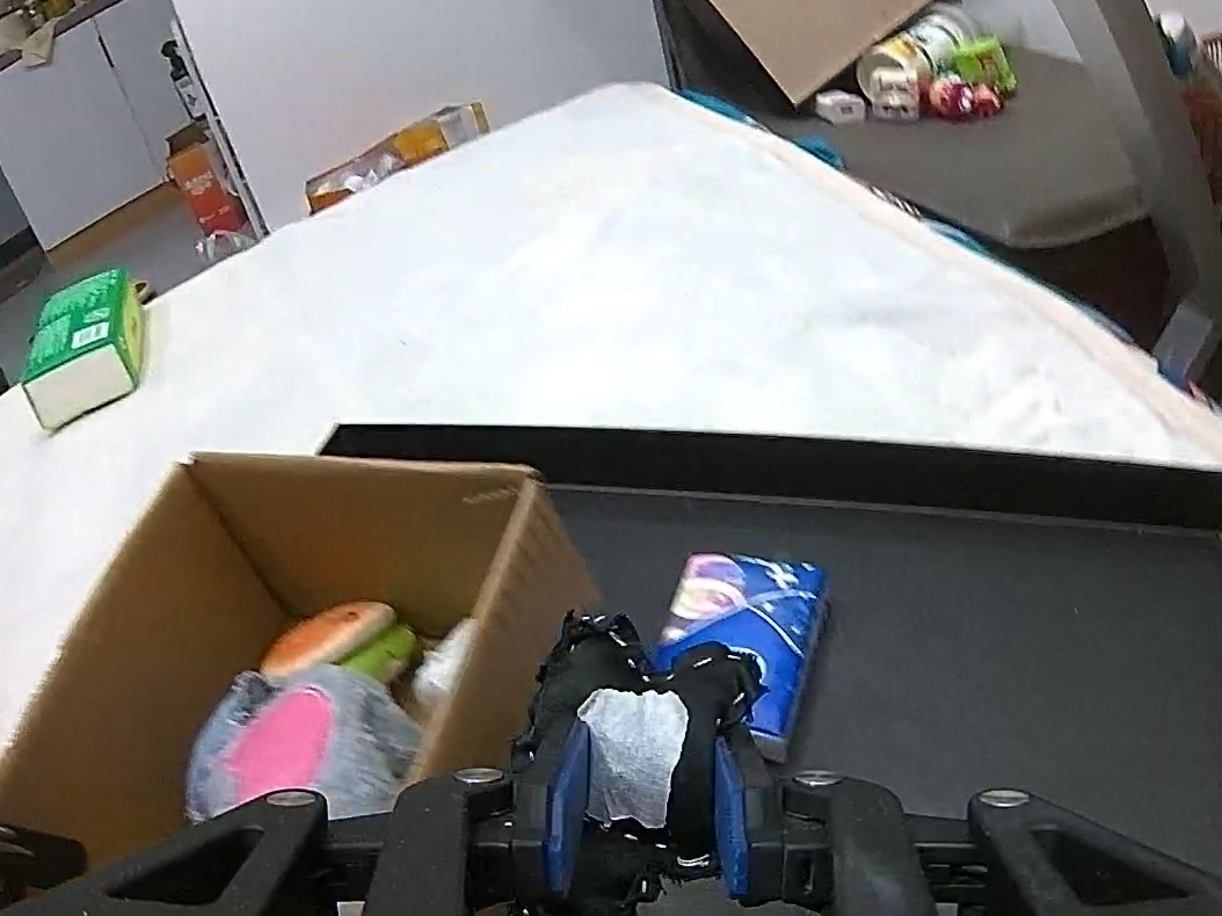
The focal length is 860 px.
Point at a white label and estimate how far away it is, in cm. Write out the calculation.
Pixel: (637, 764)
Edges: (625, 819), (634, 693)
Size in pixels = √((634 − 625)² + (819 − 693)²) = 126 px
Physical size ≈ 2.0 cm
Distance = focal length × physical size / size in pixels = 860 × 2.0 / 126 = 13.7 cm
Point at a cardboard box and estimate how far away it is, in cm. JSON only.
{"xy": [121, 625], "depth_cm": 24.3}
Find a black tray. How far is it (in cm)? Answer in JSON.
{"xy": [1037, 602], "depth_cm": 27.6}
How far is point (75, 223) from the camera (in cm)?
209.2
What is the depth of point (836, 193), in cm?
48.6
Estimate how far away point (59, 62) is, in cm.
176.3
